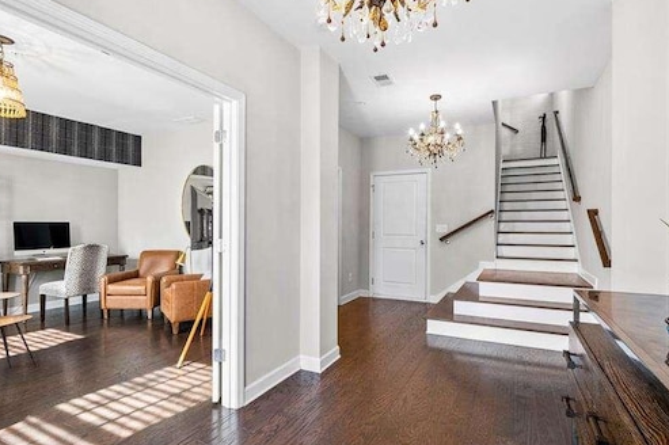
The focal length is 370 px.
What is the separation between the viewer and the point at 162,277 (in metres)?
5.05

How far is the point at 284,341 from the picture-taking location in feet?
10.3

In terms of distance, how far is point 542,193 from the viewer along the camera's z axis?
601 centimetres

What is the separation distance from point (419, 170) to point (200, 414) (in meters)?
4.90

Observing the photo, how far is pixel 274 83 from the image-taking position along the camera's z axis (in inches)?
116

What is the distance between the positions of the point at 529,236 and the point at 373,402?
12.7ft

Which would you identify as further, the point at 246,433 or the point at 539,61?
the point at 539,61

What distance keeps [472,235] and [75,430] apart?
5327mm

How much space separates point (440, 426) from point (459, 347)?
5.03ft

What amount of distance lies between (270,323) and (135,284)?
116 inches

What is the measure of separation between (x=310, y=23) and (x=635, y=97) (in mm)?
2292

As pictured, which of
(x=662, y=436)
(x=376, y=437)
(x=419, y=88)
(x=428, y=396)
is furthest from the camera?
(x=419, y=88)

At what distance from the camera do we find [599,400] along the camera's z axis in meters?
1.12

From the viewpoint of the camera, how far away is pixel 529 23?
2.72 m

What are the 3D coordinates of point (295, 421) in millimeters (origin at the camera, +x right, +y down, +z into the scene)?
(-248, 1283, 2466)

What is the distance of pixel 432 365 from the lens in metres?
3.33

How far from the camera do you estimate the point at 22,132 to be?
5007mm

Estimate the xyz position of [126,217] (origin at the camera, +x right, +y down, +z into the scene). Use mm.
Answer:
(-3574, -100, 6539)

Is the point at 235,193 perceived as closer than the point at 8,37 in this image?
Yes

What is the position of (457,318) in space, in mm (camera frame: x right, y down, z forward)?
(1422, 1086, 4187)

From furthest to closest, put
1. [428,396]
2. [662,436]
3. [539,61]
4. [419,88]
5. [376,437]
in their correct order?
[419,88] > [539,61] > [428,396] > [376,437] > [662,436]

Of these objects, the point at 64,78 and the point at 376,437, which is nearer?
the point at 376,437

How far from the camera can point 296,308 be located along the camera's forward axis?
329 cm
